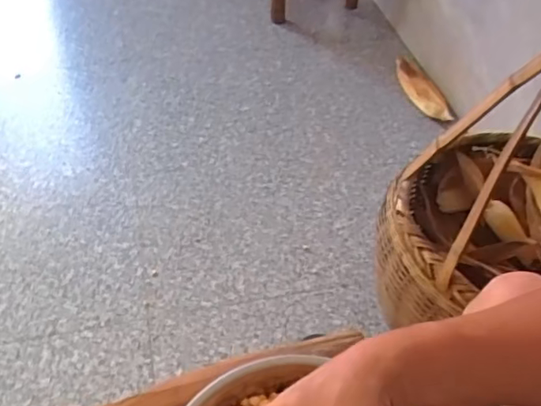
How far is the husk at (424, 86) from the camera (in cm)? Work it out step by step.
Opposite edges: (397, 58), (451, 122)
True size: about 20.5 cm
Size in the image = sqrt((451 - 397)^2 + (122 - 58)^2) = 84 px
Focal length: about 560 px
Depth = focal length * true size / size in the image = 560 * 20.5 / 84 = 136.7 cm
